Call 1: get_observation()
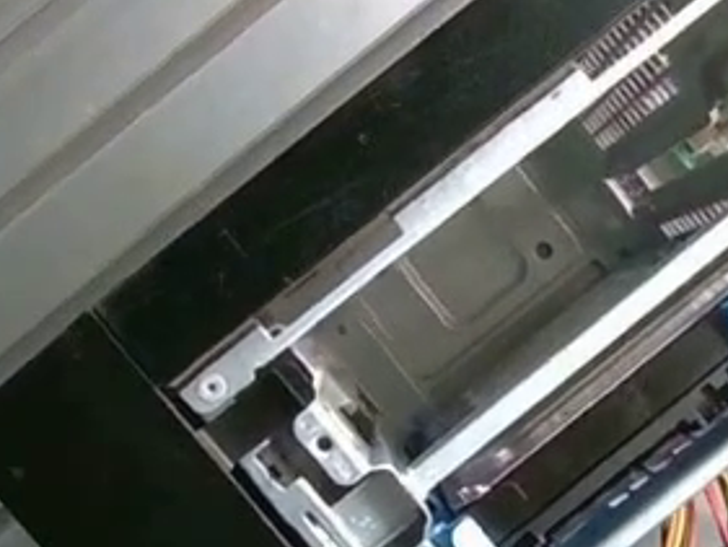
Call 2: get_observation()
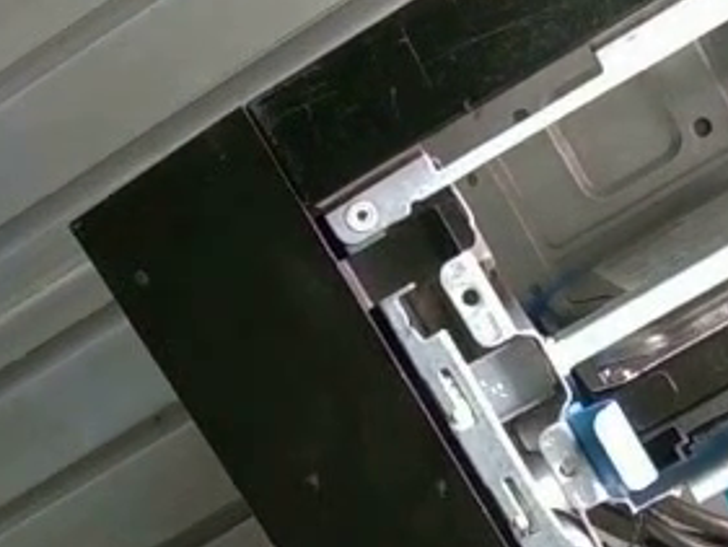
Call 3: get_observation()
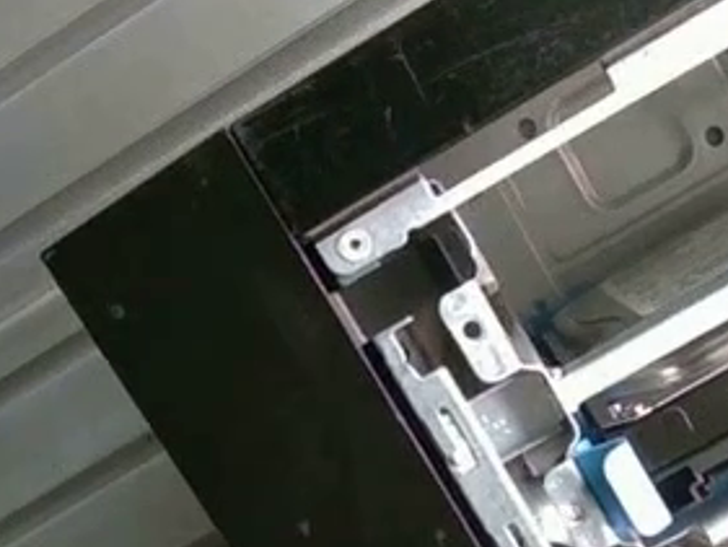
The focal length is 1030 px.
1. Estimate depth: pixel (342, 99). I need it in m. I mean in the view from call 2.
Approximately 0.167m.
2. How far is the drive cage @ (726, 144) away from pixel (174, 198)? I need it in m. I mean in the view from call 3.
Somewhere around 0.212m.
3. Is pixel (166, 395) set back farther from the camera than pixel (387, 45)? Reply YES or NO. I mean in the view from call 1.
NO
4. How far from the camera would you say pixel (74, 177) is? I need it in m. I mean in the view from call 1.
It's about 0.364m away.
